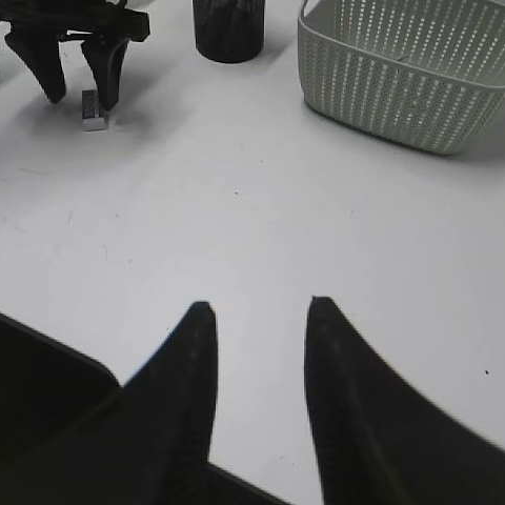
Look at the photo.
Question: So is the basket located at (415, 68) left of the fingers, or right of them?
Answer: right

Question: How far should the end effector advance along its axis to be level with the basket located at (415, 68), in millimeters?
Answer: 332 mm

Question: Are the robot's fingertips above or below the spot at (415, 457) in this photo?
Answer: above

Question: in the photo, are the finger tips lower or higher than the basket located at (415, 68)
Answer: lower

